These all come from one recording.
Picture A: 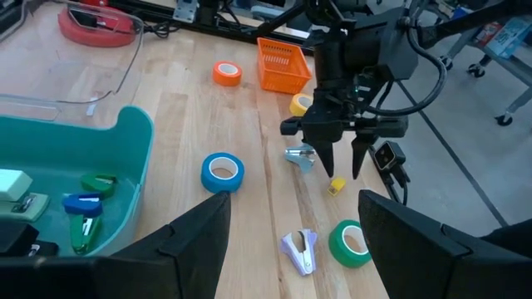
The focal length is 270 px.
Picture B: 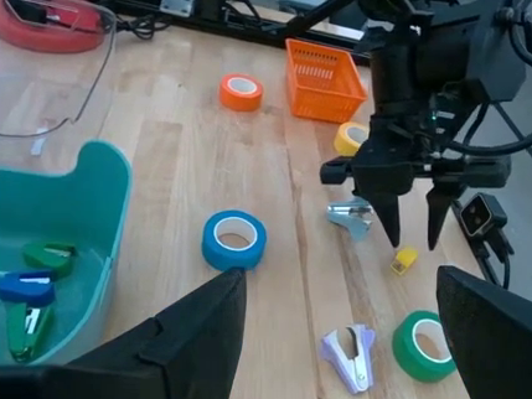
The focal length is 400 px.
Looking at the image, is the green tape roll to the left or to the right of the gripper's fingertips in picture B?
Right
